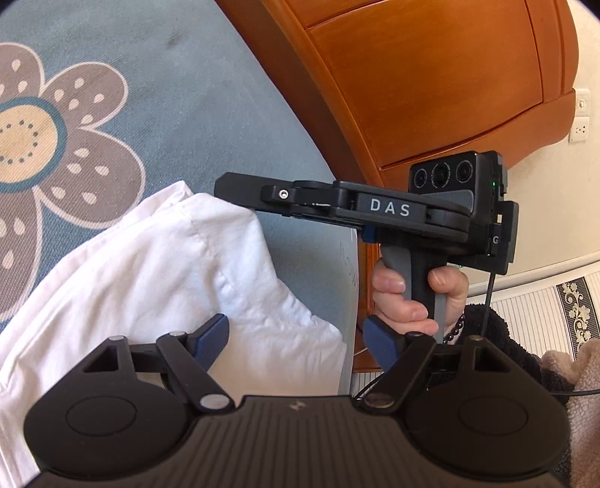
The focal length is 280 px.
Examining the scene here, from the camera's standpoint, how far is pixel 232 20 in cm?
25.3

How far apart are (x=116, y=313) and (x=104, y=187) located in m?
0.066

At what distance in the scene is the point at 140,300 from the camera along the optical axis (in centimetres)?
11.1

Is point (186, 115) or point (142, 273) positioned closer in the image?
point (142, 273)

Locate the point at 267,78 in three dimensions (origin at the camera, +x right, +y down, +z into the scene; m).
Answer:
(-0.037, -0.220, 0.302)

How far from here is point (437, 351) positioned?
0.277ft

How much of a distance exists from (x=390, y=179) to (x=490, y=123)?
0.690 feet

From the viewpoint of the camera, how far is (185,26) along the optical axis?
0.589 feet

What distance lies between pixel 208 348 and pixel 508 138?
1.733ft

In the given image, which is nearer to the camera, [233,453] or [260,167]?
[233,453]

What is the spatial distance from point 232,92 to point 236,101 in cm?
1.0

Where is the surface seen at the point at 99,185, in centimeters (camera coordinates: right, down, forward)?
(-10.1, -3.5, 11.4)

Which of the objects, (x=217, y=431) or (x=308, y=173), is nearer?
(x=217, y=431)

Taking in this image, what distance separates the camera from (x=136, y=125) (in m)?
0.137

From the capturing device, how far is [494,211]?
0.529ft

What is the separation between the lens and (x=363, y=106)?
356mm

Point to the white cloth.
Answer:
(158, 285)

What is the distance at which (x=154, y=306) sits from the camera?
116mm
